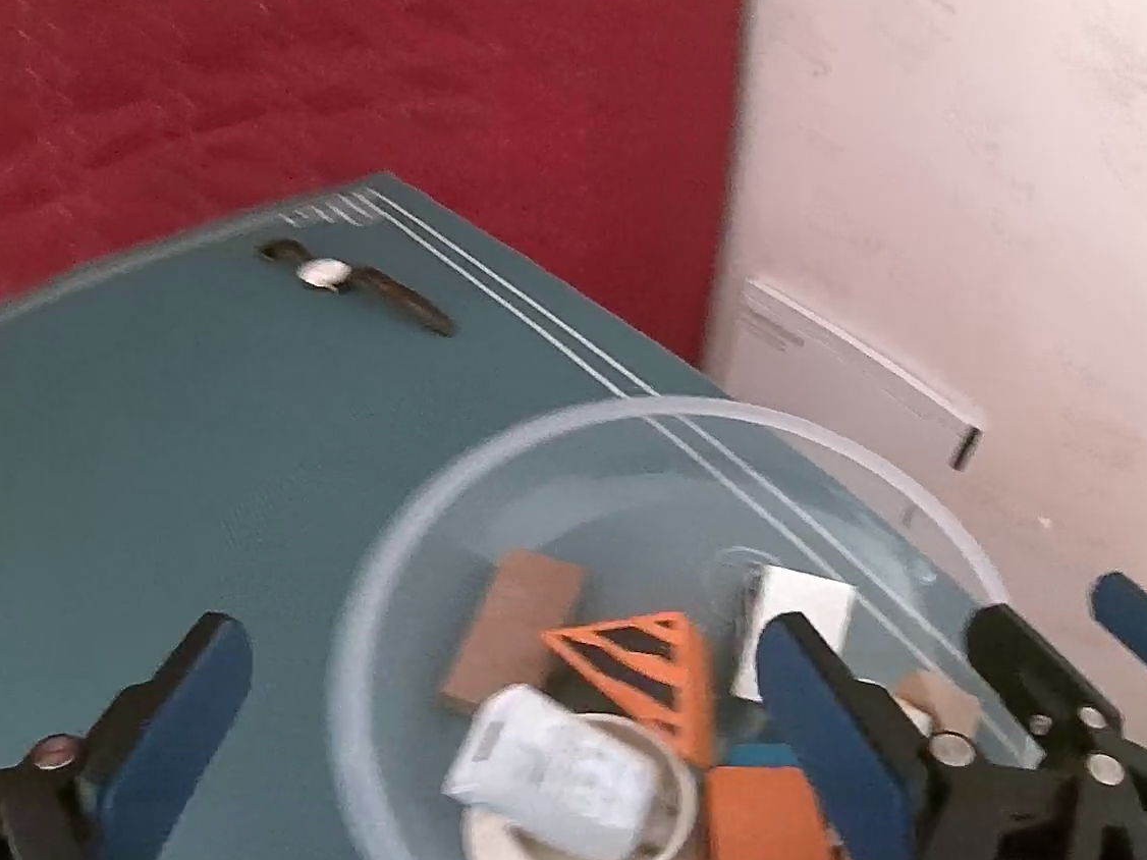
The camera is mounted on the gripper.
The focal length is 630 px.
On the image's horizontal axis, does the wristwatch fall left or right of the orange lattice triangle? Left
To get to the wristwatch, which way along the depth axis does the brown block at (514, 626) move, closer to the camera or farther from it? Farther
Horizontal direction for moving the wristwatch to the white packet? (left/right) Right
With respect to the picture, does the wristwatch head down or up to reach the orange lattice triangle? Down
As the frame is displayed, does the wristwatch sit down or up from the white packet? Up
Given the location of the white packet at (556, 769), what camera-frame translation (left/right, up/down, forward/back) would bring the brown block at (514, 626) to it? Report lengths in meters. Round it. Right by 0.01m; down by 0.02m; back by 0.06m
would the wristwatch travel farther from the camera or closer to it on its way to the orange lattice triangle? Closer
